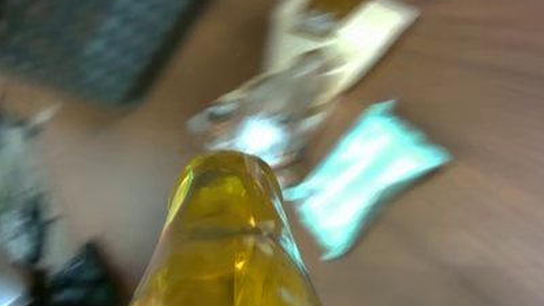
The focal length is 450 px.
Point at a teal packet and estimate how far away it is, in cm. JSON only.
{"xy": [383, 156], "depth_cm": 36.9}
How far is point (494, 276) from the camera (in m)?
0.314
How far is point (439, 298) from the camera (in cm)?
33.3
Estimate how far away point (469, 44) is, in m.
0.382
